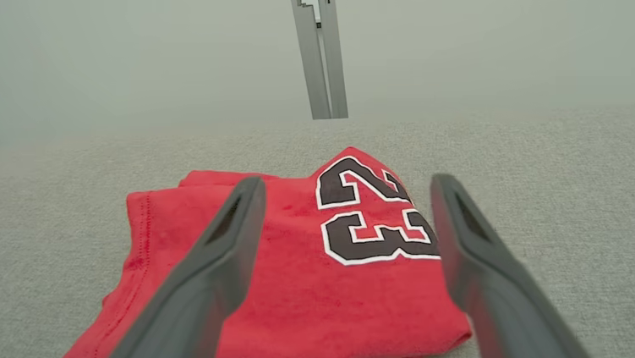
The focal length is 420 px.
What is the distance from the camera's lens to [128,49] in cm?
88.7

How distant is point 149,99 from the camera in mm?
943

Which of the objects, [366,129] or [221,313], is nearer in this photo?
[221,313]

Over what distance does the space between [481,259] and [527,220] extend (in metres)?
0.26

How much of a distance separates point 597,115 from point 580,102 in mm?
359

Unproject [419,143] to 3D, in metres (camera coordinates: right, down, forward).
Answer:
(0.107, -0.037, 0.430)

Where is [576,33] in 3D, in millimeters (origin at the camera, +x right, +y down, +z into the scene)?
(445, -250, 685)

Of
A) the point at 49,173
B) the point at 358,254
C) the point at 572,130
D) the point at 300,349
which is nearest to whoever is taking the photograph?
the point at 300,349

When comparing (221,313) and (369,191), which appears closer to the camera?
(221,313)

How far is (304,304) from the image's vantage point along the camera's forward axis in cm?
24.4

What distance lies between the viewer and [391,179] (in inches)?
12.37

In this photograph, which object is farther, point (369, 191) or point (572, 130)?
point (572, 130)

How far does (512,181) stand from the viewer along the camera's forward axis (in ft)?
1.14

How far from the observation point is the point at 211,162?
1.516 feet

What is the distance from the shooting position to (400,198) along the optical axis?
0.29 metres

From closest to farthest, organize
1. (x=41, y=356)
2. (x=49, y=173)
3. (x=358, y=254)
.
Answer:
1. (x=358, y=254)
2. (x=41, y=356)
3. (x=49, y=173)

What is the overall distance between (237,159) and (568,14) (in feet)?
2.01

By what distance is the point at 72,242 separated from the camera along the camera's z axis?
0.37 m

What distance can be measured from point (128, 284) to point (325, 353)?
0.465 feet

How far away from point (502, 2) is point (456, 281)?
73.7 centimetres

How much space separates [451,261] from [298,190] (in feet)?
0.72

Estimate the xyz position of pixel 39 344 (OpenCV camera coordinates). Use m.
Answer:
(-0.185, 0.110, 0.285)

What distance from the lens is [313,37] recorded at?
78.8cm
